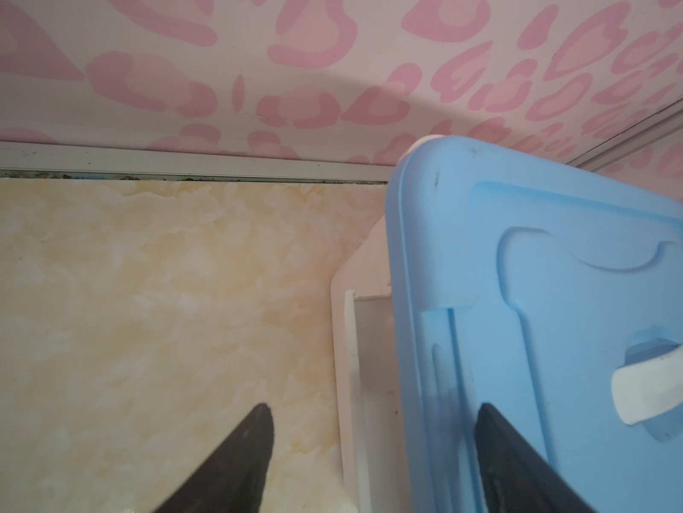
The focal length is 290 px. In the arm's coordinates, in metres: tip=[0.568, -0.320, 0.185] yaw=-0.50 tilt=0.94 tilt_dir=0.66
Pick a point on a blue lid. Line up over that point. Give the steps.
Blue lid: pixel (554, 275)
Going straight down, the gripper lands at: (344, 415)
Gap right in the picture ≈ 0.093 m
Gap up in the picture ≈ 0.055 m
Picture right, in the arm's axes = (cos(yaw), sin(yaw)) = (cos(-0.50), sin(-0.50)) = (0.878, -0.479)
Picture up, in the arm's axes = (-sin(yaw), cos(yaw)) = (0.479, 0.878)
Move = gap right · picture right + gap up · picture up = 0.093 · (0.878, -0.479) + 0.055 · (0.479, 0.878) = (0.108, 0.004) m
Goal = tip + move = (0.568, -0.320) + (0.108, 0.004) = (0.676, -0.316) m
Distance to move = √(0.108² + 0.004²) = 0.108 m
Lined up before the move (within 0.02 m)? 0.108 ≥ 0.02, so no
